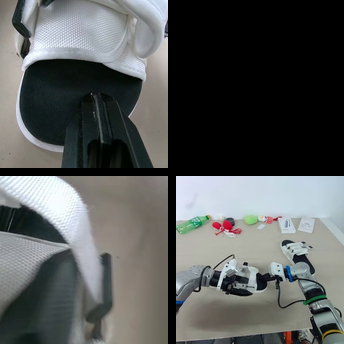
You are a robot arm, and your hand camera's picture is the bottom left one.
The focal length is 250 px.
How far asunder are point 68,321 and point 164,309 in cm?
10.5

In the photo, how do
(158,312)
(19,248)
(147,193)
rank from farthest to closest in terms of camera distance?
1. (147,193)
2. (158,312)
3. (19,248)

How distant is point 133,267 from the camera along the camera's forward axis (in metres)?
0.18

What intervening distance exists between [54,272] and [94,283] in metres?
0.02

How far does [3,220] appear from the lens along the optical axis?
5.87 inches

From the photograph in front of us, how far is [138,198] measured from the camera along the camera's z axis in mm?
222

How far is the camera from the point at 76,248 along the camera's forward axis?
8.8cm

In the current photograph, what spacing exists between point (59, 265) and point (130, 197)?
15.8 centimetres

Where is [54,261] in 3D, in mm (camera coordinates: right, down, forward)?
(-9, 0, 86)

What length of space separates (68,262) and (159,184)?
0.19 meters

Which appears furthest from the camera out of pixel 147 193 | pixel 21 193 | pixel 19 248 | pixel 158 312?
pixel 147 193

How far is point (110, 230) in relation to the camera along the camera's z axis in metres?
0.19

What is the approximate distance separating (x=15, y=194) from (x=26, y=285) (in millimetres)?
29

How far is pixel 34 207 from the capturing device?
0.08 meters

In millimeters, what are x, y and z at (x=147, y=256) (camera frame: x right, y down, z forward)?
(49, -3, 188)

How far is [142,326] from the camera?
0.514 ft

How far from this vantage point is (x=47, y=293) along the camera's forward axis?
0.07 metres

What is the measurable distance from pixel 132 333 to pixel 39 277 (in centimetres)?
9.5

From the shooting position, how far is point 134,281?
174 millimetres

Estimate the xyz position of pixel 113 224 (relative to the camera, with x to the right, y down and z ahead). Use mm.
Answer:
(24, -29, 198)

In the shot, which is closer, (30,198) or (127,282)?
(30,198)
